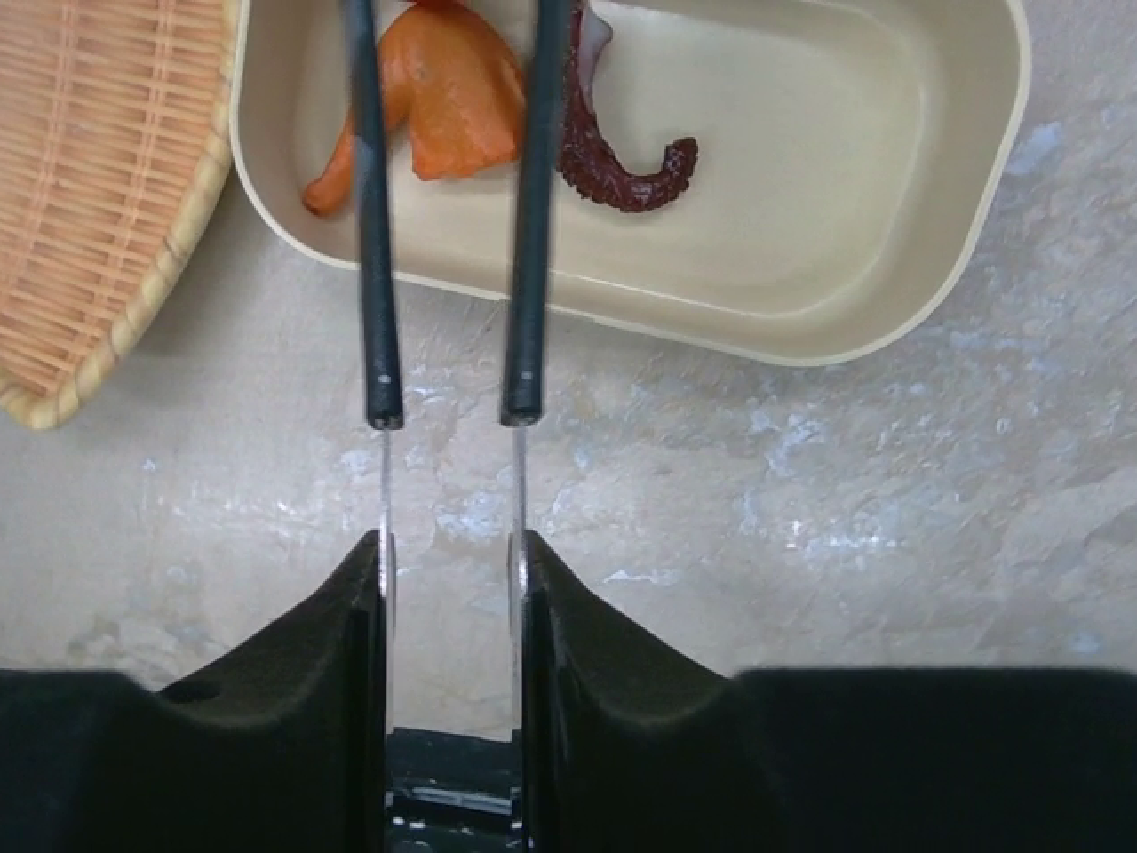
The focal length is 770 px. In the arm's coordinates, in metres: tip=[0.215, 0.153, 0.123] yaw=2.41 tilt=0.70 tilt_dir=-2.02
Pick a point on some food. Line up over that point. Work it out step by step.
Food: at (452, 75)
Going straight down, the gripper lands at: (535, 466)
Gap right in the picture ≈ -0.019 m
Gap up in the picture ≈ 0.114 m
Picture right, in the arm's axes = (cos(yaw), sin(yaw)) = (cos(2.41), sin(2.41)) = (-0.744, 0.668)
Picture up, in the arm's axes = (-sin(yaw), cos(yaw)) = (-0.668, -0.744)
Move = gap right * picture right + gap up * picture up = -0.019 * (-0.744, 0.668) + 0.114 * (-0.668, -0.744) = (-0.062, -0.098) m
Target = tip + move = (0.215, 0.153) + (-0.062, -0.098) = (0.153, 0.055) m
Distance to move = sqrt((-0.062)^2 + (-0.098)^2) = 0.116 m
Lined up already (within 0.02 m)? 0.116 >= 0.02, so no
